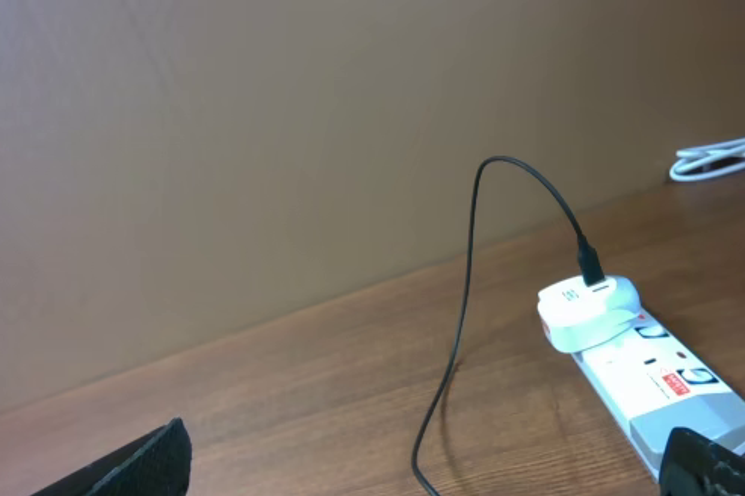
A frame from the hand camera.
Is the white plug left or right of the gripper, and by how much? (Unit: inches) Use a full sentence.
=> The off-center distance of the white plug from the gripper centerline is 4.3 inches to the right.
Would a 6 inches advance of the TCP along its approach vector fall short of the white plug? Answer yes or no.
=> Yes
